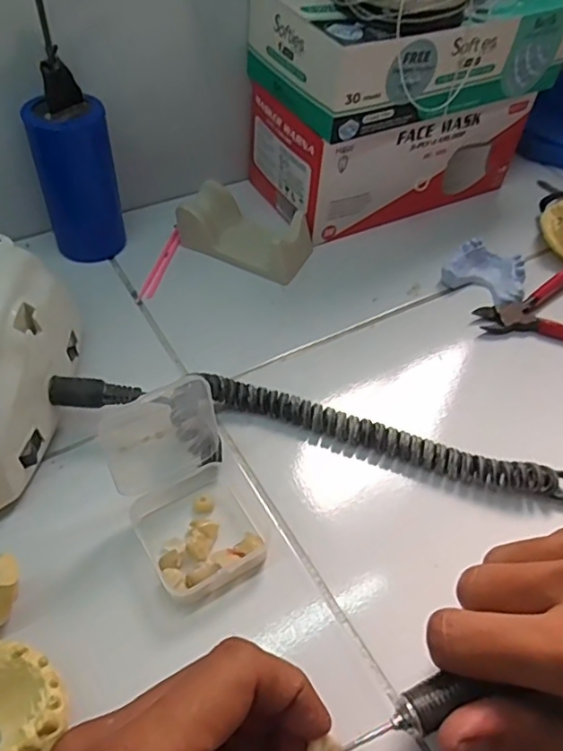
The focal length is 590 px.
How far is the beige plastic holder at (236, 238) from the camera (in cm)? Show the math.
Endpoints: (178, 206), (309, 256)
Actual size ≈ 10.4 cm
Size in pixels = √((309 - 178)² + (256 - 206)²) = 140 px
Depth = focal length · actual size / size in pixels = 590 · 10.4 / 140 = 43.8 cm
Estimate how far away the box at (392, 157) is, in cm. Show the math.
Endpoints: (249, 161), (507, 172)
Actual size ≈ 21.0 cm
Size in pixels = √((507 - 249)² + (172 - 161)²) = 258 px
Depth = focal length · actual size / size in pixels = 590 · 21.0 / 258 = 48.0 cm
